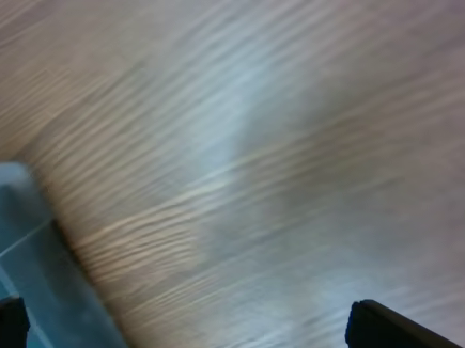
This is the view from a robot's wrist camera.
- How far left/right must the TCP travel to sit in line with the container located at (51, 288)? A rough figure will do.
- left by 5 inches
- Question for the scene: gripper goes 5 inches ahead in its facing direction — is the container located at (51, 288) still beyond it? Return a boolean.
- true
